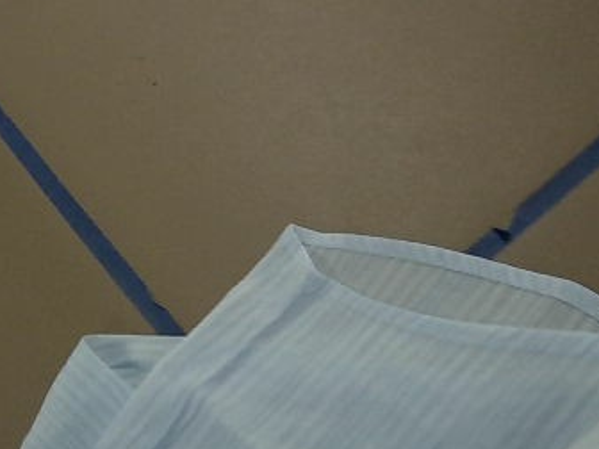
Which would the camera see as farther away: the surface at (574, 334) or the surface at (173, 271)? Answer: the surface at (173, 271)
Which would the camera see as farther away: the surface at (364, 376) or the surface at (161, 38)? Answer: the surface at (161, 38)
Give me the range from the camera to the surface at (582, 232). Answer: 32.7 cm
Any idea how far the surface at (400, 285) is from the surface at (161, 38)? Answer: 20.0 cm
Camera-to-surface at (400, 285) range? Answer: 33.3 cm
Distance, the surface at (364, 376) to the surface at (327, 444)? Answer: 3.0 cm
